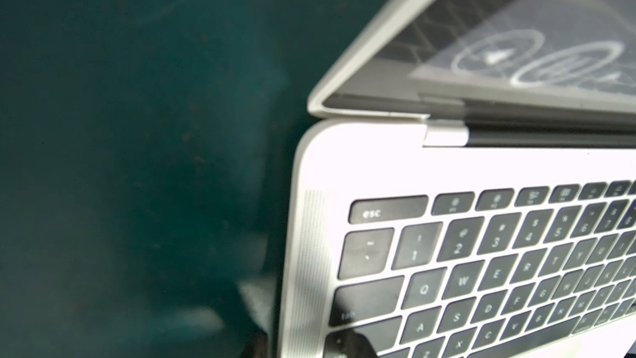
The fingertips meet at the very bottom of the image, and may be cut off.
Break down the path from the hand to the laptop into its three gripper-frame parts.
Right: 6.6 cm, up: 3.8 cm and forward: 2.0 cm
